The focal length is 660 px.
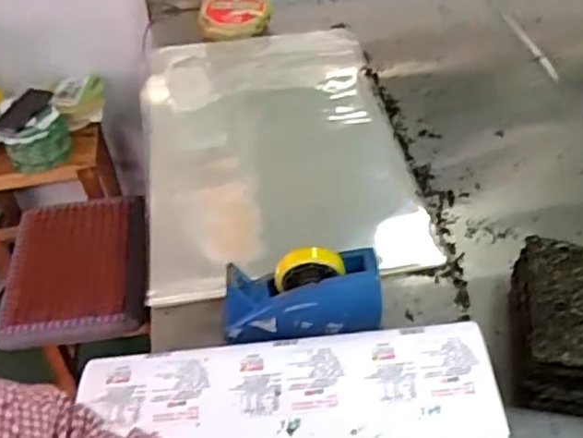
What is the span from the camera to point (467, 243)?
100.1 cm

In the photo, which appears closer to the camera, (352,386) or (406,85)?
(352,386)

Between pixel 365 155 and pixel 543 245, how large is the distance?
1.434ft

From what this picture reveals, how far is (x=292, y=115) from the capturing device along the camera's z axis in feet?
4.087

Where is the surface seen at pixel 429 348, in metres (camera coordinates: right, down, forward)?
(0.166, 0.156, 0.792)

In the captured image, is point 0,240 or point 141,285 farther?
point 0,240

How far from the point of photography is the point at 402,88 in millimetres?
1294

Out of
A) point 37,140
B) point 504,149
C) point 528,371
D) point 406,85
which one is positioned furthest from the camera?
point 37,140

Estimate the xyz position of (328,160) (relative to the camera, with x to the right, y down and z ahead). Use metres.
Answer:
(0.070, -0.109, 1.232)

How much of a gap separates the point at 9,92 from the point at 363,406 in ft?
4.266

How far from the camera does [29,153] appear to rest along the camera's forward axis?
150.2cm

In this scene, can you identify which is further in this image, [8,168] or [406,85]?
[8,168]

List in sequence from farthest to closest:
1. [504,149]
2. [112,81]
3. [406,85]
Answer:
[112,81]
[406,85]
[504,149]

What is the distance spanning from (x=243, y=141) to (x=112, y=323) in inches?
16.07

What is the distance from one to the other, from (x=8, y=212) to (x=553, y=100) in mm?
1444

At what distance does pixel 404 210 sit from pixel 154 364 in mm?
529

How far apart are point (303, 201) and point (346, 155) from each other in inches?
4.65

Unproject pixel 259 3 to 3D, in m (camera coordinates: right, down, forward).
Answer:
(-0.067, -0.454, 1.400)

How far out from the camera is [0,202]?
5.910 ft

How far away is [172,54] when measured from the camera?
1.469 metres

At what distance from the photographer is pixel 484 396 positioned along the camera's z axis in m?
0.741

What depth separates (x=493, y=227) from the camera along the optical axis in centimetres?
101.1

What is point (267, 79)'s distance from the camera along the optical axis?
1542mm
